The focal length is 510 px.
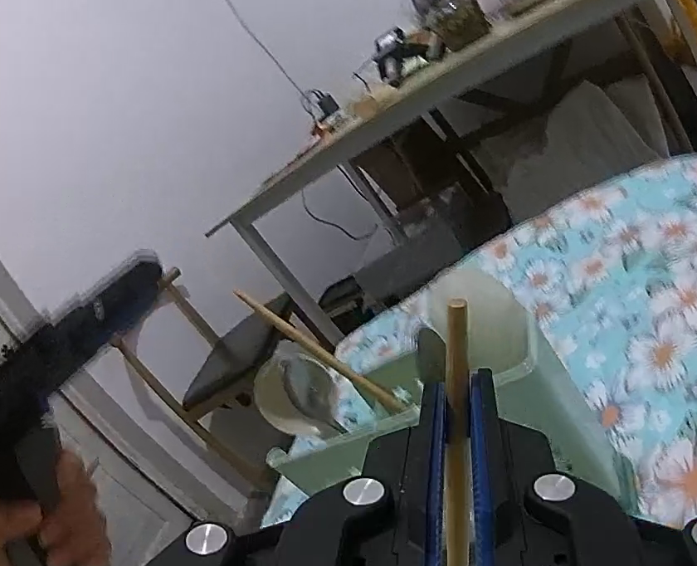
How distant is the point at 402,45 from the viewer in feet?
4.245

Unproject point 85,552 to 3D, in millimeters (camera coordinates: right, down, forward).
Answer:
(-150, 142, 222)

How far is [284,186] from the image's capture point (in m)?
1.107

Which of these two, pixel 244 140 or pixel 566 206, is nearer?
pixel 566 206

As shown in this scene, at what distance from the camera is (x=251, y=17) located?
2270mm

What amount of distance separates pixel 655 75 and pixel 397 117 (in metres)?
0.870

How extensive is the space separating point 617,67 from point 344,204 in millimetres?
1287

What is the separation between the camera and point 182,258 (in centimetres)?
171.3

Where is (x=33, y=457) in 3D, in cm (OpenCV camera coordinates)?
(-16.2, 8.5, 20.9)

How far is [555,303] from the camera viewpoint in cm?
46.7

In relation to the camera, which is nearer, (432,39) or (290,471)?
(290,471)

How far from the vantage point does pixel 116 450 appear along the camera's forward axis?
5.117ft

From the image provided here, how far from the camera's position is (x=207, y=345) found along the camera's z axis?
1.662 m

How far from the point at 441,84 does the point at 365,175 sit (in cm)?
102.5

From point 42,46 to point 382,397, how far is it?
6.223ft

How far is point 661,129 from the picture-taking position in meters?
1.137

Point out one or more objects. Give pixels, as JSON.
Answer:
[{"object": "single chopstick", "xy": [457, 508]}]
